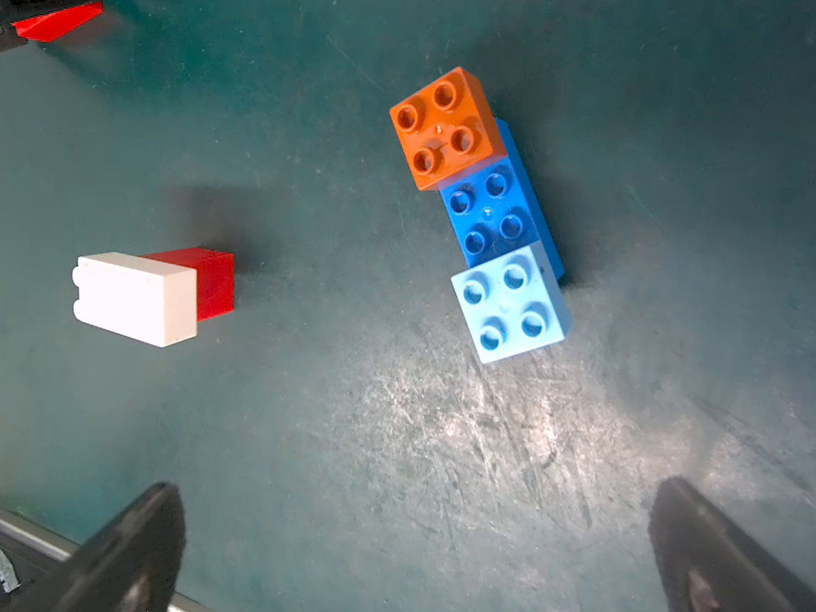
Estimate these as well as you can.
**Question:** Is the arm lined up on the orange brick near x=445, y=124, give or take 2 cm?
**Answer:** Nope.

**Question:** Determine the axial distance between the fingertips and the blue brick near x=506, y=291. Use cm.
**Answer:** Estimated 8.3 cm.

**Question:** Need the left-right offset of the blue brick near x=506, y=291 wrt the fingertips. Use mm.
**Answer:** Estimate: 37 mm right.

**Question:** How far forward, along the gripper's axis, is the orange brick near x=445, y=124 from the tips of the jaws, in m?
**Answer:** About 0.112 m.

